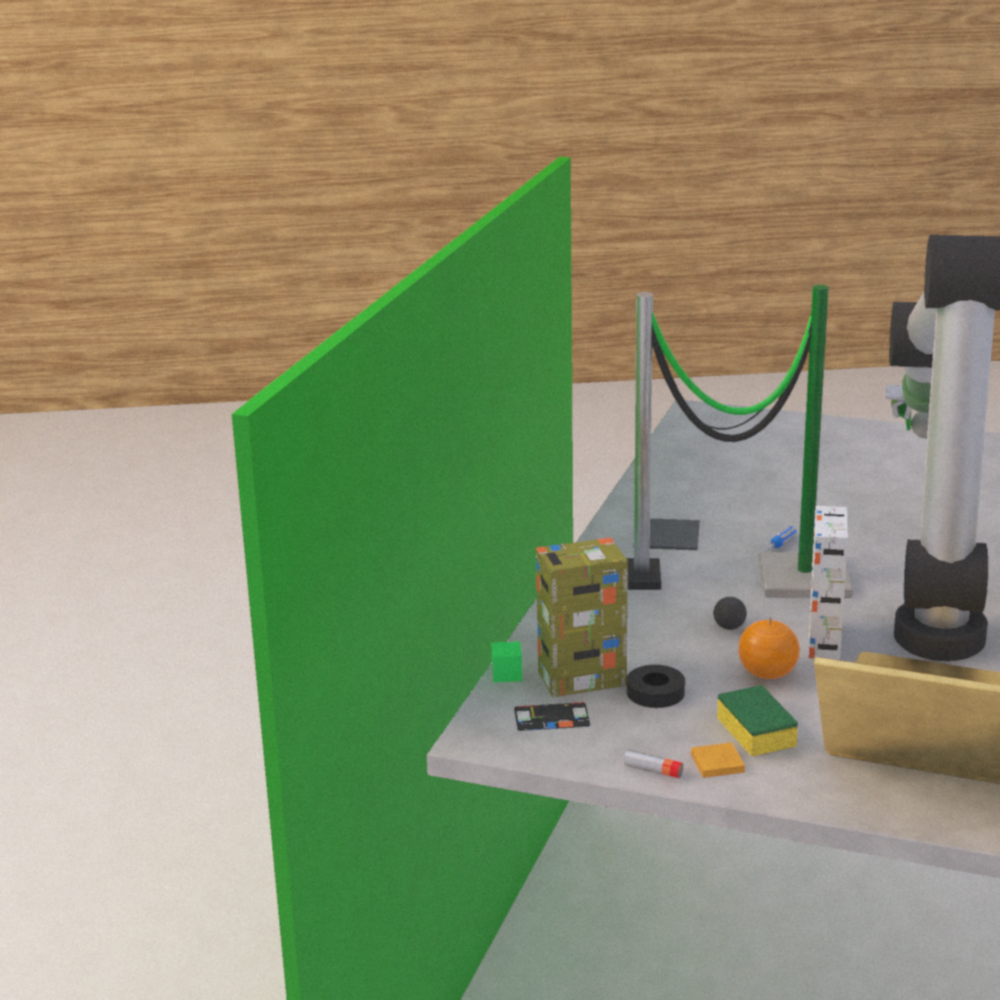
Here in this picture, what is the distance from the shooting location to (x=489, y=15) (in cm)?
489.4

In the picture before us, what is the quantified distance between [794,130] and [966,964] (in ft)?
9.338

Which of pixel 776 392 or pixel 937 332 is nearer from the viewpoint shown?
pixel 937 332

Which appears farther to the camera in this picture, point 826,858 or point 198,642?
point 198,642

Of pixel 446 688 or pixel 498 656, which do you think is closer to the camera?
pixel 498 656

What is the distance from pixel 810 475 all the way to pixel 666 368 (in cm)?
24.0

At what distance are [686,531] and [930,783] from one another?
0.666 metres

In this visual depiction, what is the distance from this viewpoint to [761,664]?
2120mm

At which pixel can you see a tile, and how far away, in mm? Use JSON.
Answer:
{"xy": [717, 760], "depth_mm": 1977}

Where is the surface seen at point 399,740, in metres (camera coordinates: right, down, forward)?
(-0.140, 0.334, 2.463)

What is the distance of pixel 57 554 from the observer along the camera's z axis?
4.395 m

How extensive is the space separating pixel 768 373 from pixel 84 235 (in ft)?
6.792

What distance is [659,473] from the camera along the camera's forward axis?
2.714 m

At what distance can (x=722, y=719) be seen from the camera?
81.01 inches

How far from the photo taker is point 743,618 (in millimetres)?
2248

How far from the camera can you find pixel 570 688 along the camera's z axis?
2.126 metres

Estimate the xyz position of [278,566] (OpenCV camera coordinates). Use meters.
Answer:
(-0.253, 0.076, 2.021)

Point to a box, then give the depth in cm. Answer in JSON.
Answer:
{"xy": [828, 582], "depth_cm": 214.7}

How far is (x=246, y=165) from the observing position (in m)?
5.008
